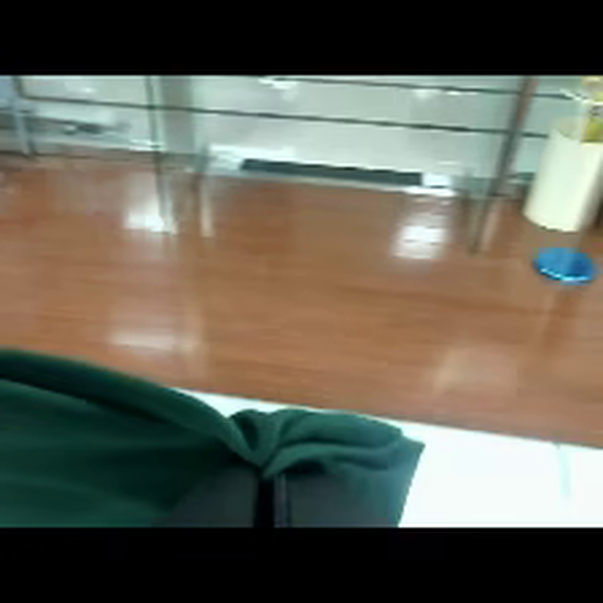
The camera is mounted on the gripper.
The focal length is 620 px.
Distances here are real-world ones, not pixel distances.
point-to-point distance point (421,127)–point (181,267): 23.7 inches
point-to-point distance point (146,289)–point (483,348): 22.7 inches
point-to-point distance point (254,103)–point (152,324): 23.5 inches
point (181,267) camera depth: 45.2 inches
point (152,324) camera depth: 40.4 inches
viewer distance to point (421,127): 51.5 inches
